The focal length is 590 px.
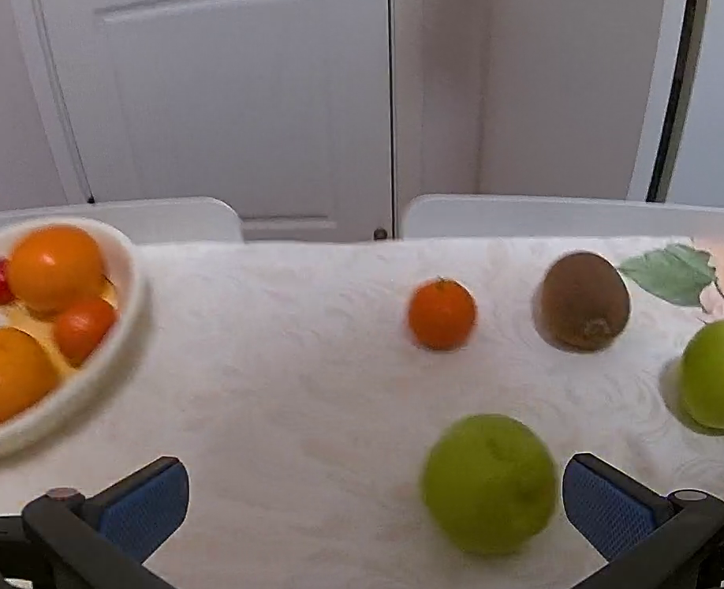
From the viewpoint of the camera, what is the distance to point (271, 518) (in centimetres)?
23.2

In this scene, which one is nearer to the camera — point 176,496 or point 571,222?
point 176,496

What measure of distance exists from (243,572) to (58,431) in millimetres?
129

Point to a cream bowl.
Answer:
(120, 362)

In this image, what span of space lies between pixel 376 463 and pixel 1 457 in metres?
0.19

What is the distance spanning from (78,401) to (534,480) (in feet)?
0.70

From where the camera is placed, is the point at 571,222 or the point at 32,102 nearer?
the point at 571,222

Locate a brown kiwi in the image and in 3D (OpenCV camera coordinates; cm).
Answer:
[585,302], at (11.5, 0.3, 28.7)

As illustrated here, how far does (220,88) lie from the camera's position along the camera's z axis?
118.0cm

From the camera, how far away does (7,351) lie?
247 millimetres

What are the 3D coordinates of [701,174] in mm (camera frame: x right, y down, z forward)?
(267, -98, 404)

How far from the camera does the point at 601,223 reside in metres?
0.35

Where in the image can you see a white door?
(226, 2)

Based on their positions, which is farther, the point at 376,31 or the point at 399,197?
the point at 399,197

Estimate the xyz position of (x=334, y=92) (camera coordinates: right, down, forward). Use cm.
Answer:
(-5.8, -42.2, 118.2)

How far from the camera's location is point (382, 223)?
139.2 cm

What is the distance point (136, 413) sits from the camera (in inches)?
10.96

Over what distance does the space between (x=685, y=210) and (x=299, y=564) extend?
31.3 cm

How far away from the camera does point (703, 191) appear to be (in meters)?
0.41

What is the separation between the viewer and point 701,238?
0.35 m
